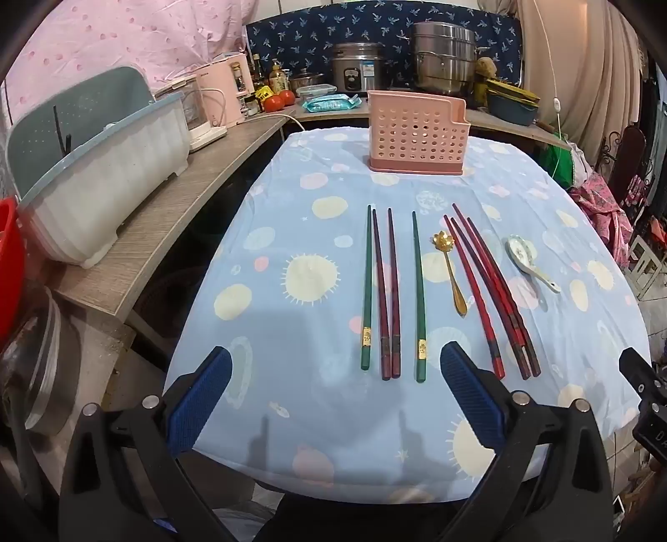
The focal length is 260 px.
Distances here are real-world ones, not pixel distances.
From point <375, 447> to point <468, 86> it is 118.3 cm.
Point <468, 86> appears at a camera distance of 74.2 cm.
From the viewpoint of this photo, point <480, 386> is 7.5 cm away.
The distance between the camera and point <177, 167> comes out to 44.1 cm.
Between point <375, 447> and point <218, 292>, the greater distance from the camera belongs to point <218, 292>.
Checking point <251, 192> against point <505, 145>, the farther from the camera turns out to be point <505, 145>.
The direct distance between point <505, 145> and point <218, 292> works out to 79.8 cm.
